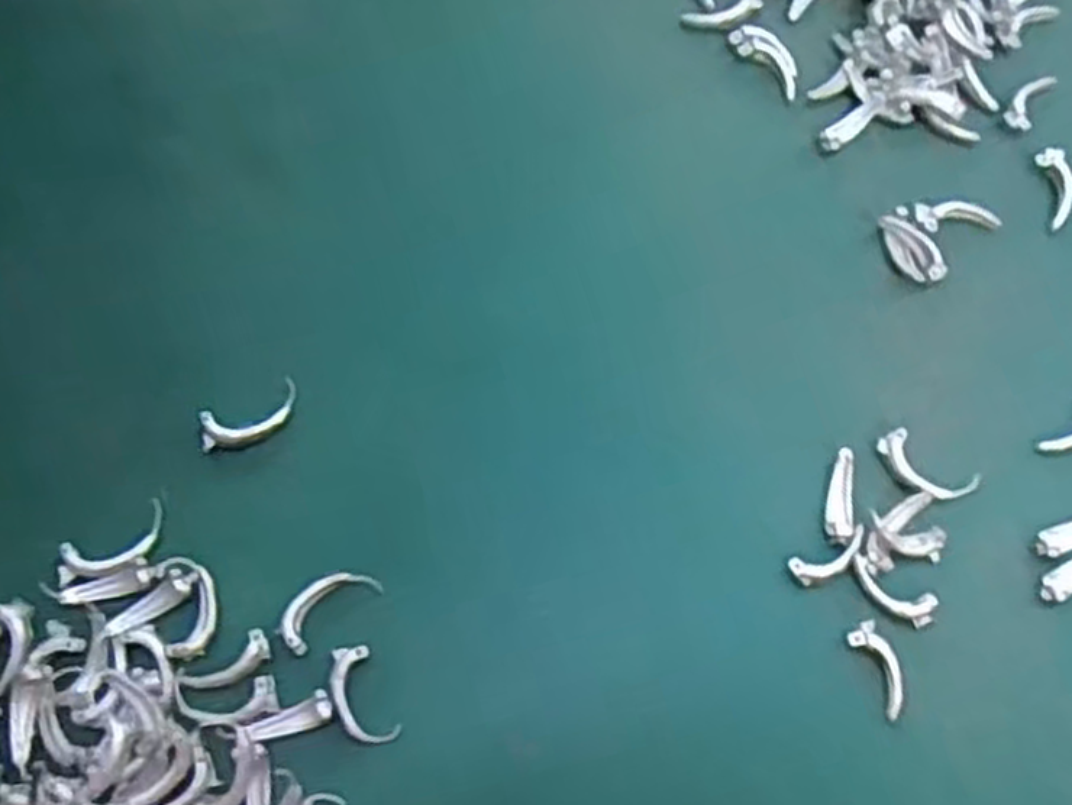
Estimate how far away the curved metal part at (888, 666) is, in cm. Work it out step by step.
Edges: (858, 625), (902, 709)
Real span ≈ 2.0 cm
Apparent span = sqrt((902 - 858)^2 + (709 - 625)^2) = 95 px
Focal length ≈ 1120 px
Distance from the camera = focal length * real span / apparent span = 1120 * 2.0 / 95 = 23.6 cm
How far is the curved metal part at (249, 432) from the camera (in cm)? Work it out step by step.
Edges: (199, 436), (297, 397)
Real span ≈ 2.4 cm
Apparent span = sqrt((297 - 199)^2 + (436 - 397)^2) = 105 px
Distance from the camera = focal length * real span / apparent span = 1120 * 2.4 / 105 = 25.6 cm
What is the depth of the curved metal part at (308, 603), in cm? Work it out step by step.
Edges: (286, 647), (372, 577)
Real span ≈ 2.4 cm
Apparent span = sqrt((372 - 286)^2 + (647 - 577)^2) = 111 px
Distance from the camera = focal length * real span / apparent span = 1120 * 2.4 / 111 = 24.2 cm
